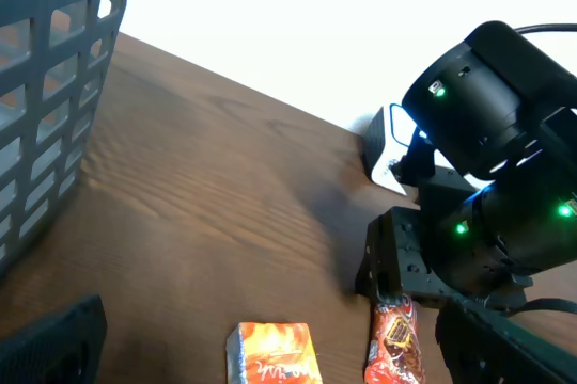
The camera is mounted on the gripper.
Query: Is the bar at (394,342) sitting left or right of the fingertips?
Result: Pretty sure it's right.
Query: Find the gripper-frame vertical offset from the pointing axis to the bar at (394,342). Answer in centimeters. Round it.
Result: Move the gripper 16cm down.
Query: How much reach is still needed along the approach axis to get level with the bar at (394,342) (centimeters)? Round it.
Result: 13cm.
